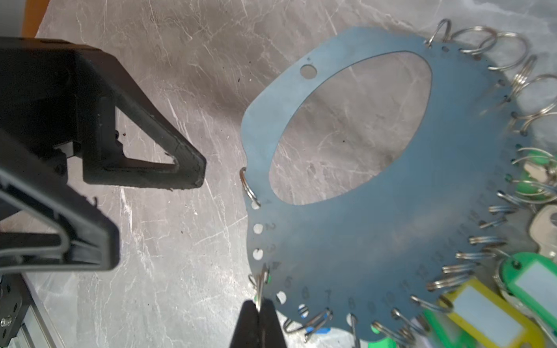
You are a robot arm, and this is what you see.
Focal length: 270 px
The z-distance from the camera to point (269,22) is 24 centimeters.
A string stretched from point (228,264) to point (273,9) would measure 21 centimeters.
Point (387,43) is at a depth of 19 centimeters.
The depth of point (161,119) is 12 centimeters.
